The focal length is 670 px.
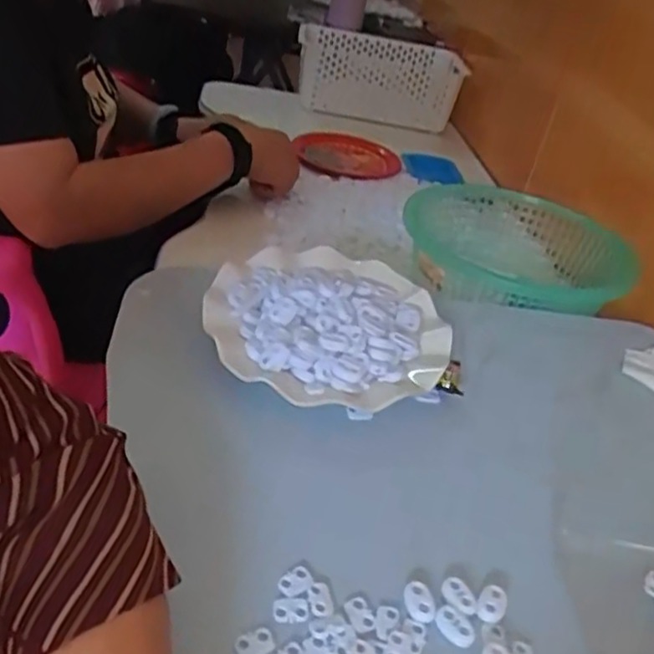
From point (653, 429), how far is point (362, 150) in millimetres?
767

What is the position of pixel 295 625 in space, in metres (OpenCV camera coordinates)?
(-0.016, 0.148, 0.334)

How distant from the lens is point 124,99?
1.03 m

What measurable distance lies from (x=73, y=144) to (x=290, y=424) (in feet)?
1.52

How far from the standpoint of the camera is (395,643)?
0.33 metres

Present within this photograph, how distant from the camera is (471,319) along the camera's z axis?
0.57m

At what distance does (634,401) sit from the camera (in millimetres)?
523

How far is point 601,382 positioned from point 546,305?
10.3 cm

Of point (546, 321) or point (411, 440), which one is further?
point (546, 321)

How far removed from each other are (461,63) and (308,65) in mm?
332

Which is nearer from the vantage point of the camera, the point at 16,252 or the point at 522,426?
the point at 522,426

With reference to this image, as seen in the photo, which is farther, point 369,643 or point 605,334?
point 605,334

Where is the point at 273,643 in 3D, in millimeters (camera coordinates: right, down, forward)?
(-26, 152, 323)

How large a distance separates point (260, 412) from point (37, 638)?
199 mm

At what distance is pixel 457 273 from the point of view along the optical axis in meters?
0.65

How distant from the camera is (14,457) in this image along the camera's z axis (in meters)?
0.29

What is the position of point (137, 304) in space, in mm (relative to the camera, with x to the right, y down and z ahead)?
(-149, -17, 529)

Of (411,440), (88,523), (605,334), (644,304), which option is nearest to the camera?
(88,523)

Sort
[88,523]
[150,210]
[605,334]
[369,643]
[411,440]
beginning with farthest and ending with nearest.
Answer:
[150,210] → [605,334] → [411,440] → [369,643] → [88,523]

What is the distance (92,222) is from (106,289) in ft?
0.25

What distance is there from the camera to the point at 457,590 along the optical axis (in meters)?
0.36

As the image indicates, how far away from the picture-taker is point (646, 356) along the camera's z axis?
574mm

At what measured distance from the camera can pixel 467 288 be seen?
0.65 metres
